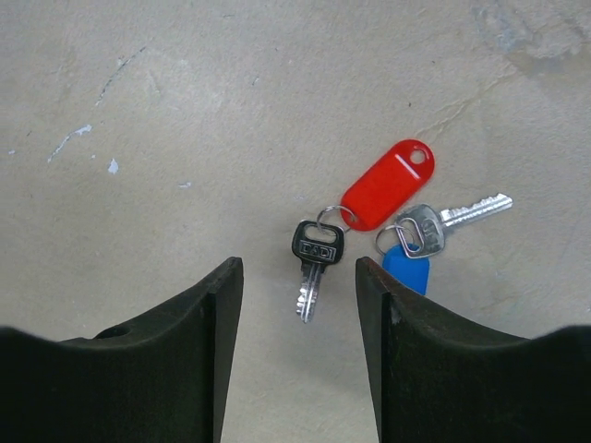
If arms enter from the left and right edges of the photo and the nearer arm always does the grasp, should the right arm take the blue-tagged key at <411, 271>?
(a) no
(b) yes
b
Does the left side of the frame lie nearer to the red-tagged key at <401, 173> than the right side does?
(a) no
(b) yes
a
